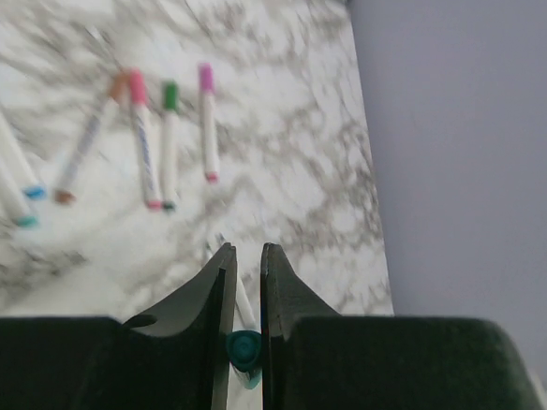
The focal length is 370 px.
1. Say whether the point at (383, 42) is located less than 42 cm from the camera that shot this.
no
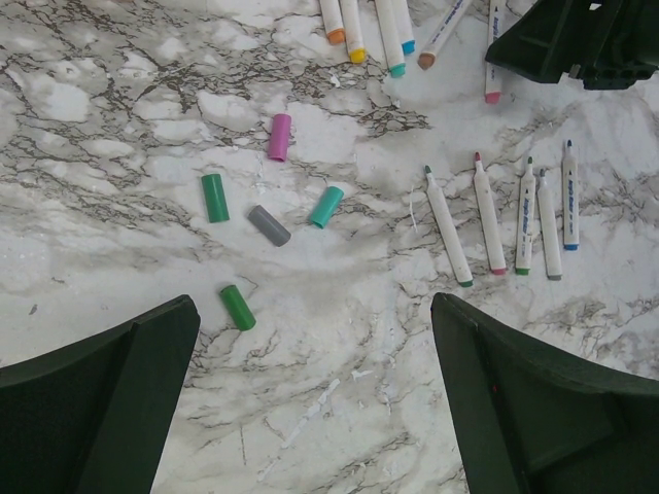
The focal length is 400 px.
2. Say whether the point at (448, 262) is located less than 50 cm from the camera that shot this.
yes
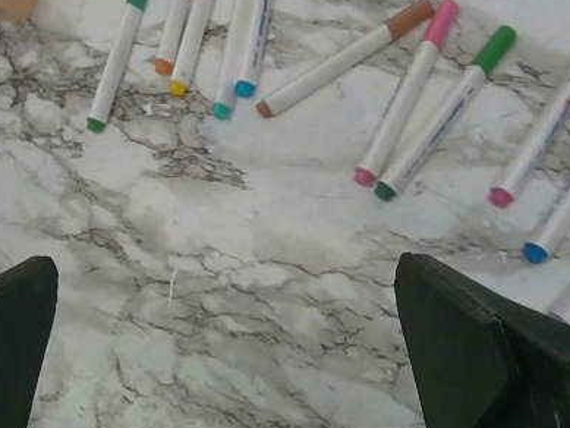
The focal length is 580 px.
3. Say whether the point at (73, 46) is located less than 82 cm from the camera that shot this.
yes
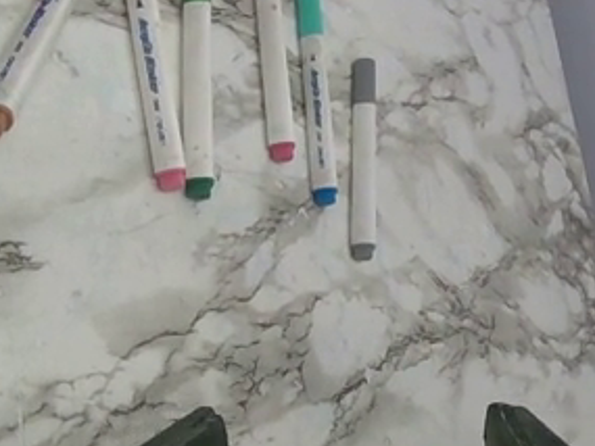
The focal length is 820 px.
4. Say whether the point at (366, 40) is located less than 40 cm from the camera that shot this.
no
